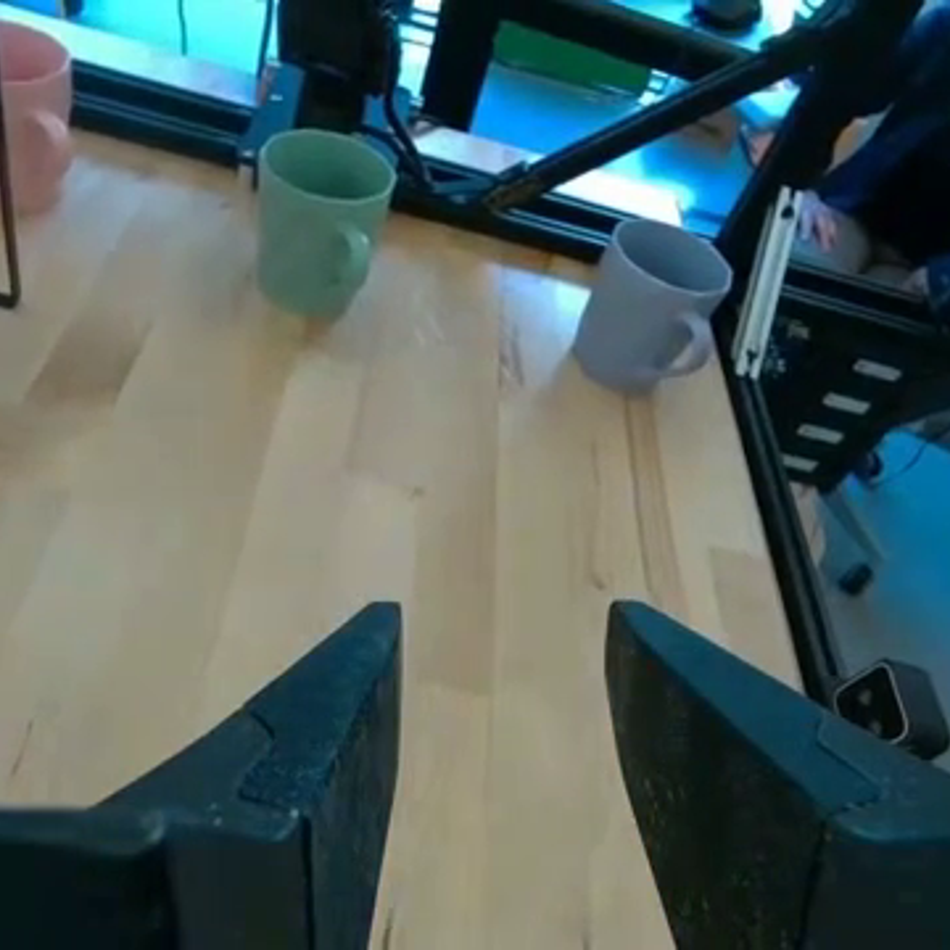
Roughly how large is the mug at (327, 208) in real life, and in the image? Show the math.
Physical span ≈ 12.3 cm
Edges: (327, 133), (327, 317)
Apparent span = 317 - 133 = 184 px
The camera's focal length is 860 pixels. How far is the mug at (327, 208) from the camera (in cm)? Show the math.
Depth = focal length · physical span / apparent span = 860 · 12.3 / 184 = 57.5 cm
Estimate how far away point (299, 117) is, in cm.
67.7
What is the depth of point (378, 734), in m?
0.083
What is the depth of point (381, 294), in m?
0.642
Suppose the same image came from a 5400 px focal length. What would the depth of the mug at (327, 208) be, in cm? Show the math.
Depth = focal length · physical span / apparent span = 5400 · 12.3 / 184 = 361.0 cm
